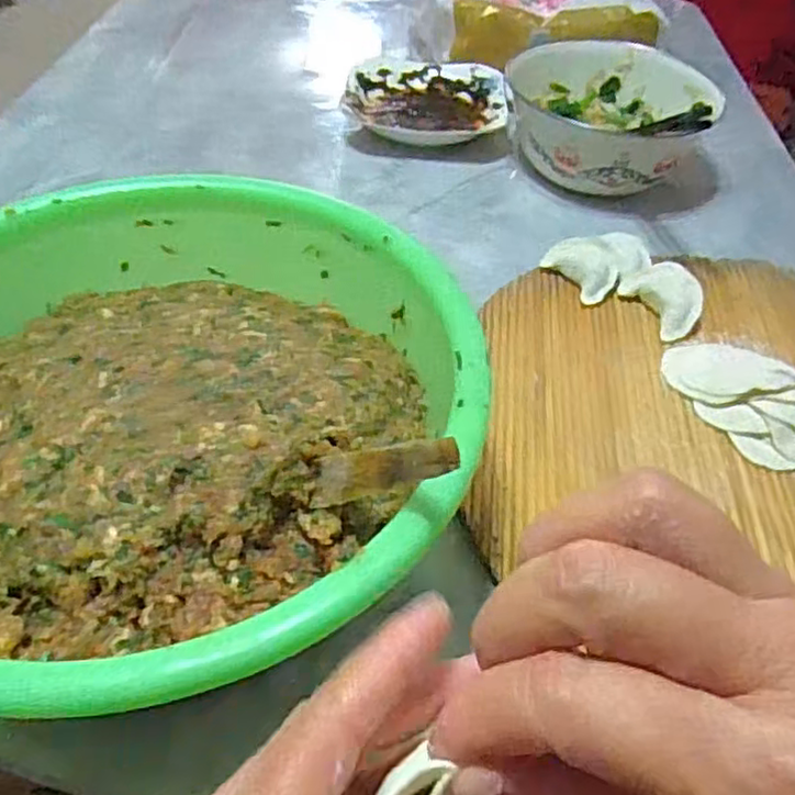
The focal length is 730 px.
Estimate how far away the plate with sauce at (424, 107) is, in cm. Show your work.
Endpoints: (341, 101), (508, 110)
Real size: about 18.4 cm
Apparent size = sqrt((508 - 341)^2 + (110 - 101)^2) = 167 px
Depth = focal length * real size / apparent size = 730 * 18.4 / 167 = 80.4 cm
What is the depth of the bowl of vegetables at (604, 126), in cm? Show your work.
Endpoints: (507, 106), (725, 106)
Real size: about 21.4 cm
Apparent size = 725 - 507 = 218 px
Depth = focal length * real size / apparent size = 730 * 21.4 / 218 = 71.7 cm
